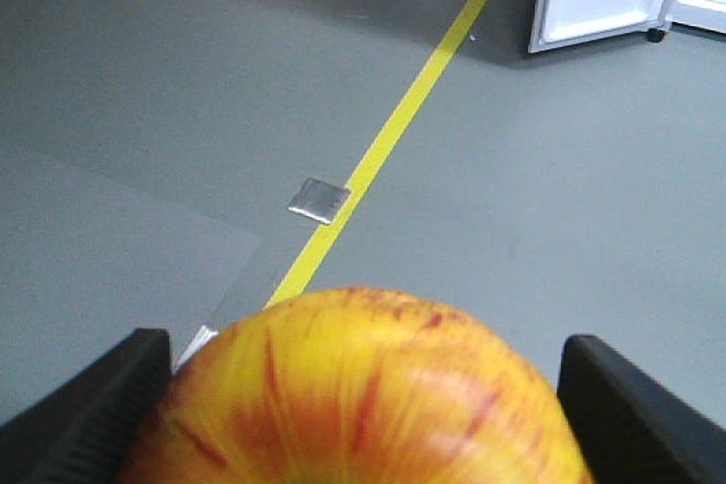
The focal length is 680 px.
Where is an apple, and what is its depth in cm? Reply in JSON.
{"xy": [354, 425], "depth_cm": 8.7}
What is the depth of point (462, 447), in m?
0.087
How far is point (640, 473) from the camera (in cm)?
9.0
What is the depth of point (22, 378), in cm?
136.3
